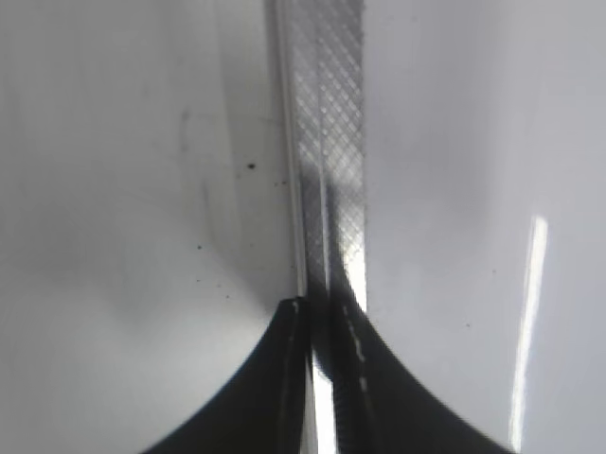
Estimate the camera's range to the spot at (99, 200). Approximately 0.111 m
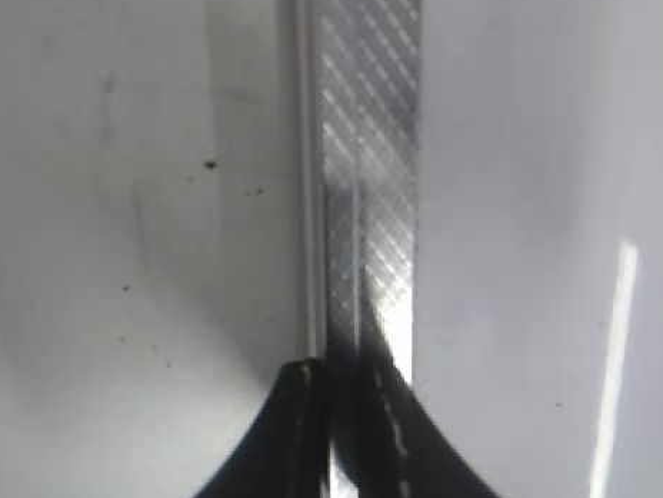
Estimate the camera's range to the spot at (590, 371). Approximately 0.146 m
